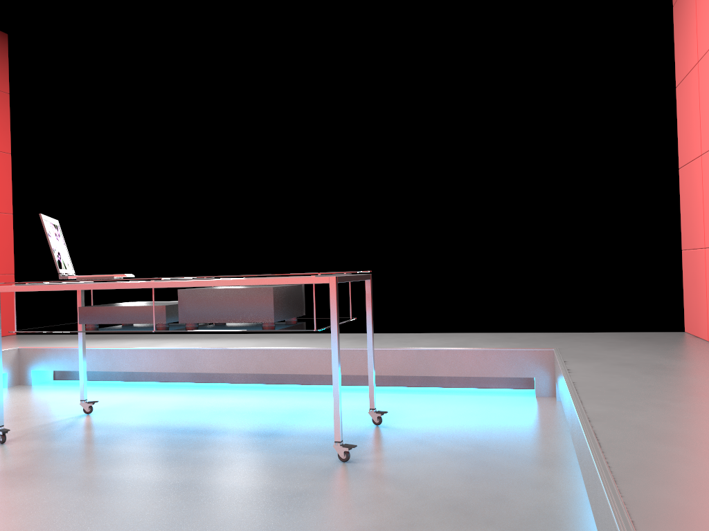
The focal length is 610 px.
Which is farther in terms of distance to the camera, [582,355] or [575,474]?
[582,355]

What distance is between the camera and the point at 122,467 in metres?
2.25

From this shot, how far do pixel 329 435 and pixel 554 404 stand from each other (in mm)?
1181

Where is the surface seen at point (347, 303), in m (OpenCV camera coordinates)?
(-0.05, 0.27, 4.32)

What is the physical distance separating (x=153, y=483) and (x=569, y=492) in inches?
52.8

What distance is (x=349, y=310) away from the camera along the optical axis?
4.32m

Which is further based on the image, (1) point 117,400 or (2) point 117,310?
(1) point 117,400

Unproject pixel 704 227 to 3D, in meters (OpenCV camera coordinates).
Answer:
(1.87, -0.20, 3.28)

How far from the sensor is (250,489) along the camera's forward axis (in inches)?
77.8

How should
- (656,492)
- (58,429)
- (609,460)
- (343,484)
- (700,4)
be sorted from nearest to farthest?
(656,492), (609,460), (343,484), (58,429), (700,4)

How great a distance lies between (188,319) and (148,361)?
1.45 meters

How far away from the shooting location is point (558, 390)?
2868 millimetres

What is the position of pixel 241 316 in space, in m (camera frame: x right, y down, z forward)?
(-0.46, 0.21, 2.49)

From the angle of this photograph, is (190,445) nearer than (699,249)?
Yes

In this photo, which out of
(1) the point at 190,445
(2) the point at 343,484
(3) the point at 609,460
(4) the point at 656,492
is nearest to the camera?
(4) the point at 656,492

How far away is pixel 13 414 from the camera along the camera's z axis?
3.20 meters

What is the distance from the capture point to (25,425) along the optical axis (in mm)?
2946

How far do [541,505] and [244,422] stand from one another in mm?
1531

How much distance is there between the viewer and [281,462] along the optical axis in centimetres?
224

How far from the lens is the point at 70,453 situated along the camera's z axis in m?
2.45

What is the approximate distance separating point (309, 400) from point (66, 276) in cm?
139

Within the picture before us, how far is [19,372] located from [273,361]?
1831 mm

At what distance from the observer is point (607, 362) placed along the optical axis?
2711 millimetres
